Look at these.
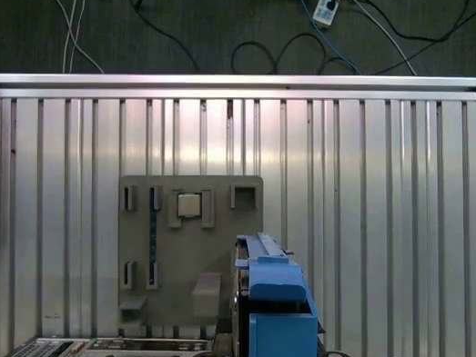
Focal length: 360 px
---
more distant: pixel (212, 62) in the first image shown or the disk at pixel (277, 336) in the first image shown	pixel (212, 62) in the first image shown
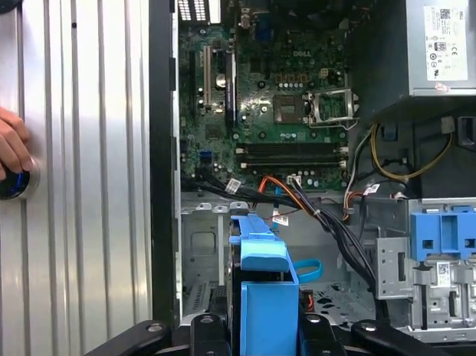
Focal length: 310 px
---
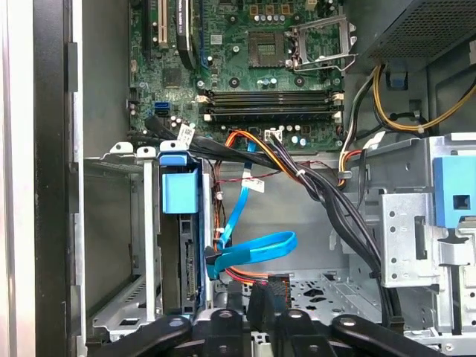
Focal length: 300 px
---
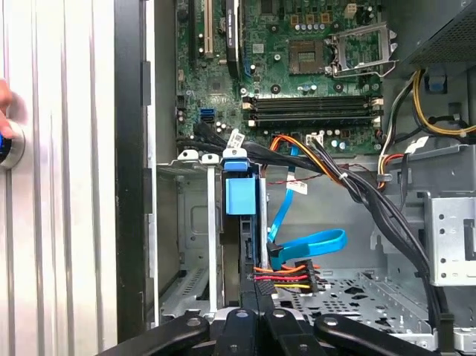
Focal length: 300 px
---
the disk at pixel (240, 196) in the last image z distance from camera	0.212 m
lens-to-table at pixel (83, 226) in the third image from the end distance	0.445 m
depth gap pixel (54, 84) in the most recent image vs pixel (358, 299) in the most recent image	0.096 m
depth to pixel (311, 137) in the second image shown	0.446 m
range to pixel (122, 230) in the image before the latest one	0.311 m
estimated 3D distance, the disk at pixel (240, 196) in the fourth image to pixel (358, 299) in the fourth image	0.180 m
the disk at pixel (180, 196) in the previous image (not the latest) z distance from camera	0.193 m
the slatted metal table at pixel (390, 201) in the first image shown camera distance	0.540 m
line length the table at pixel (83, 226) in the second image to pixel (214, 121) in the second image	0.248 m
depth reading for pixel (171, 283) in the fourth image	0.303 m
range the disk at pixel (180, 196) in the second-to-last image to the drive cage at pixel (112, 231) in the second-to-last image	0.130 m
